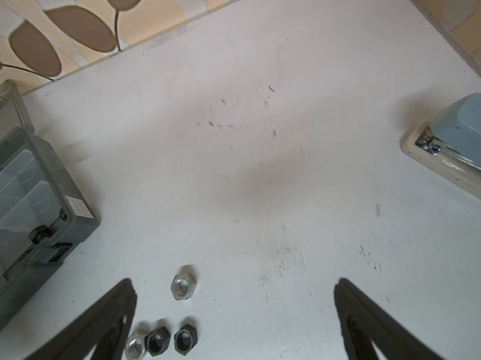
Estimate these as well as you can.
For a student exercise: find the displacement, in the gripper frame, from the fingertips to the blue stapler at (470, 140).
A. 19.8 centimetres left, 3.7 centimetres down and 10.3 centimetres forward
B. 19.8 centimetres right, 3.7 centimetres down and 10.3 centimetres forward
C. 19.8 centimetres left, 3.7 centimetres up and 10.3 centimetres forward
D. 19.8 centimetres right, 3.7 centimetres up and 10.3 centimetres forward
D. 19.8 centimetres right, 3.7 centimetres up and 10.3 centimetres forward
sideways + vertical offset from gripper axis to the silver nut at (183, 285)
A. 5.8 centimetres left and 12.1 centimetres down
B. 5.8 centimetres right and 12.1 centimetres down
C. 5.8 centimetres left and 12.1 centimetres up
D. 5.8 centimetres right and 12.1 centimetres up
A. 5.8 centimetres left and 12.1 centimetres down
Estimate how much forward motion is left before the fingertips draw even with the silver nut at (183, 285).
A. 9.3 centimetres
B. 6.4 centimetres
A. 9.3 centimetres
